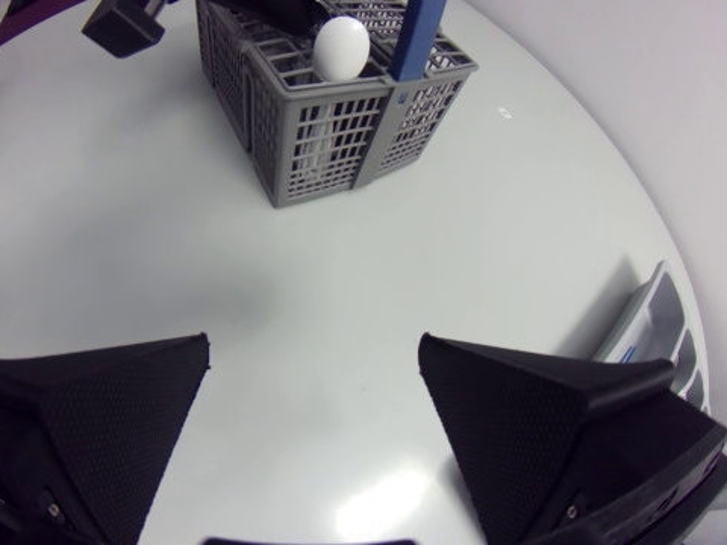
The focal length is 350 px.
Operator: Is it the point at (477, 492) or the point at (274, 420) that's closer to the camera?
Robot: point at (477, 492)
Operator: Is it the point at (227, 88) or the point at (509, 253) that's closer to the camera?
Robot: point at (227, 88)
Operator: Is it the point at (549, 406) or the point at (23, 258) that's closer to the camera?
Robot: point at (549, 406)
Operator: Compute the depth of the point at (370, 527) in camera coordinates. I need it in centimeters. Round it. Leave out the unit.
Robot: 19
